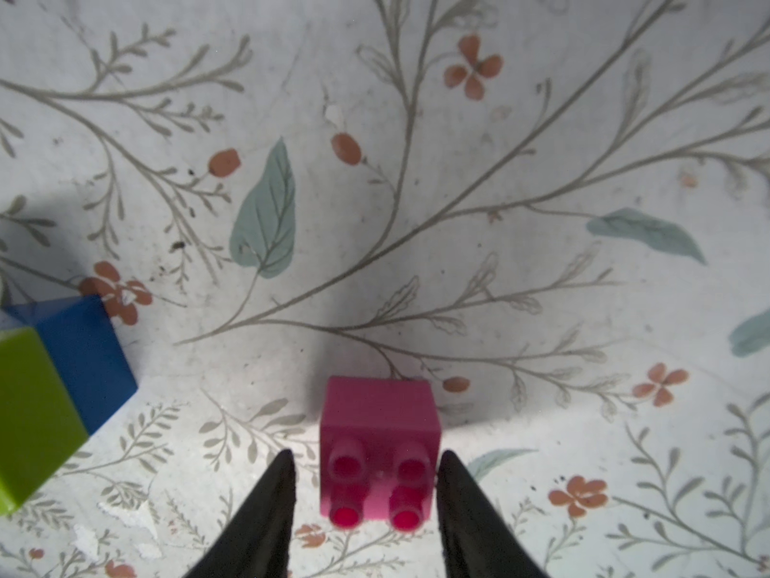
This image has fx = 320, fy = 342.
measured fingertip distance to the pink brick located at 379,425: 0.020 m
